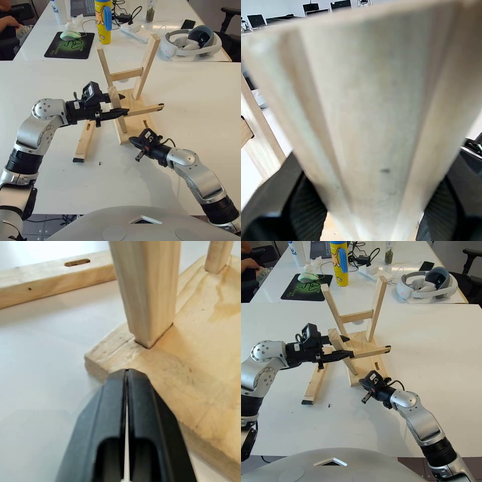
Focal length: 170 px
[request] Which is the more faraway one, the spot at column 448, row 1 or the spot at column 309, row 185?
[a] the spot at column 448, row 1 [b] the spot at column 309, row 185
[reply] b
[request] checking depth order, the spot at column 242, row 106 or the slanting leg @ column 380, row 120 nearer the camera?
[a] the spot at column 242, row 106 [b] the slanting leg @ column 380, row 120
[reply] b
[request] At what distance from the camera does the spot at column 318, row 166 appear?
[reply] 2 in
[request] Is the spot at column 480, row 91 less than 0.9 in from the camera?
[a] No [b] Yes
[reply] a
